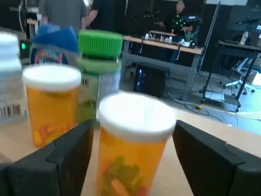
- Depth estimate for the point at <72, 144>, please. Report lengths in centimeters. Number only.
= 6.9
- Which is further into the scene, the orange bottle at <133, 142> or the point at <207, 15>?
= point at <207, 15>
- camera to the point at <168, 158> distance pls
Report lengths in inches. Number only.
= 6.7
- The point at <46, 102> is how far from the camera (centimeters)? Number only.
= 12.9
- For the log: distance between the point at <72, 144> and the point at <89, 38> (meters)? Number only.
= 0.113
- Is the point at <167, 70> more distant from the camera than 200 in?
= no
